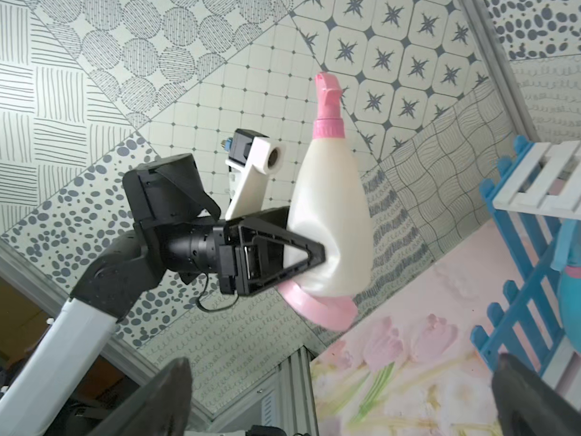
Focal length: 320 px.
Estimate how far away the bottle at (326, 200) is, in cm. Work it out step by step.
Physical size ≈ 7.2 cm
Edges: (292, 196), (367, 206)
Apparent size = sqrt((367 - 292)^2 + (206 - 196)^2) = 76 px
Depth = focal length * physical size / apparent size = 320 * 7.2 / 76 = 30.3 cm
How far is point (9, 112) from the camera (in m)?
0.548
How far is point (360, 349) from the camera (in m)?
0.694
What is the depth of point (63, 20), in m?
0.527
